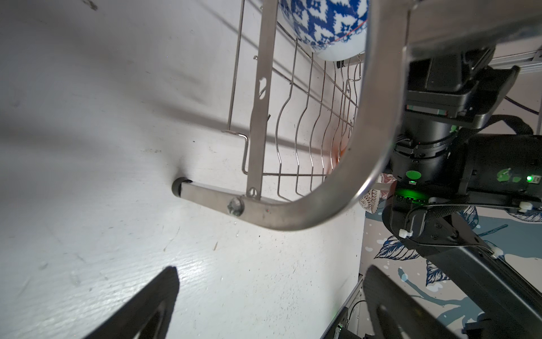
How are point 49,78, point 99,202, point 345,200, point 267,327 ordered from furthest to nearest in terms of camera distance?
point 267,327
point 99,202
point 49,78
point 345,200

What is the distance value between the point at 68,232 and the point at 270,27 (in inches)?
6.45

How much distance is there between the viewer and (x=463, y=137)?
0.20 meters

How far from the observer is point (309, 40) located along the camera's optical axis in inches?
6.34

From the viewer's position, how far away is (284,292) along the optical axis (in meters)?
0.31

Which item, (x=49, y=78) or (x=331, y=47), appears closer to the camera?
(x=49, y=78)

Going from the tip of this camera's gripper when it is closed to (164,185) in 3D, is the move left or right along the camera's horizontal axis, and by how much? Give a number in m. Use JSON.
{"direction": "left", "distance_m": 0.083}

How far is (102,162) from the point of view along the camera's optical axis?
0.12 meters

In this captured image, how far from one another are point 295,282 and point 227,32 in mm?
358

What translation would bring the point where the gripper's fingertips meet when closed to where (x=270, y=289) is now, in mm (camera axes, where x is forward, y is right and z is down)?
(182, 0, 118)

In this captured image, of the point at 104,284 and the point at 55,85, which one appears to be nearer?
the point at 55,85

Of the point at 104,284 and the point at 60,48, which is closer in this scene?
the point at 60,48

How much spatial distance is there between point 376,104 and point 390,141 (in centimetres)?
1.2

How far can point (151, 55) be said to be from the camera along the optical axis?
0.13m

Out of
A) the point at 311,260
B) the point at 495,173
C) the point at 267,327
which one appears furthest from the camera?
the point at 311,260

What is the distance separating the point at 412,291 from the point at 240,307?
2.448ft

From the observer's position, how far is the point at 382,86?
0.06 m

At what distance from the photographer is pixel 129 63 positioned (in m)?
0.12

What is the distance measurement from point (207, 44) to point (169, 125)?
0.247ft

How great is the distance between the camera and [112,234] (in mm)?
127

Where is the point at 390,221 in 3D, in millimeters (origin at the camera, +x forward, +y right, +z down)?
(251, 159, 69)

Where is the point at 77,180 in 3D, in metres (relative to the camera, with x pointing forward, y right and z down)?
(0.112, -0.114, 0.008)

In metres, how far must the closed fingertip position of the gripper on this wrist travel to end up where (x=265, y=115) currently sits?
0.08

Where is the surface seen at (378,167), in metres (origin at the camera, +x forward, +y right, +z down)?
(0.063, 0.036, 0.001)

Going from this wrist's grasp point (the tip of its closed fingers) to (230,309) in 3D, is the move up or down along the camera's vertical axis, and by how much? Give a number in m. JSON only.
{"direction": "down", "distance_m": 0.103}

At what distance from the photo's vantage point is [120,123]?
4.90 inches

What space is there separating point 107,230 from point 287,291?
0.28m
